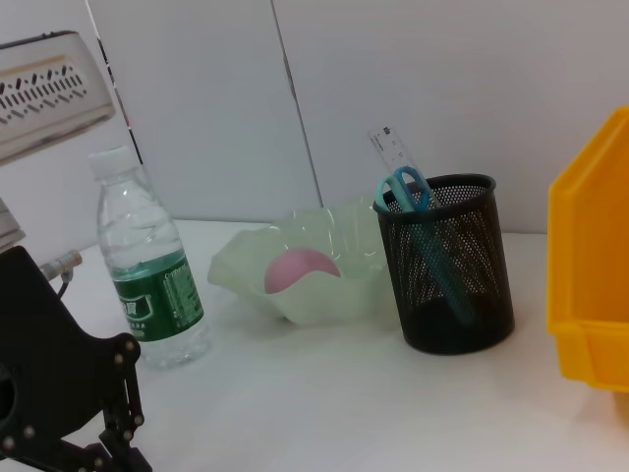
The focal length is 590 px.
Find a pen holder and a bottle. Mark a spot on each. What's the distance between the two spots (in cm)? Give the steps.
Pen holder: at (464, 225), depth ≈ 37.9 cm
Bottle: at (139, 235), depth ≈ 45.9 cm
Offset across the image ≈ 23.1 cm
Depth offset = 45.9 − 37.9 = 8.0 cm
Distance = √(offset across the image² + depth offset²) = √(23.1² + 8.0²) = 24.4 cm
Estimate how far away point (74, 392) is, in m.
0.266
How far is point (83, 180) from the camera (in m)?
0.951
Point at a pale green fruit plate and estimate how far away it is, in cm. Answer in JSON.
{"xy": [344, 231], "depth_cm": 63.2}
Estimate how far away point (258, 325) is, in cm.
52.9
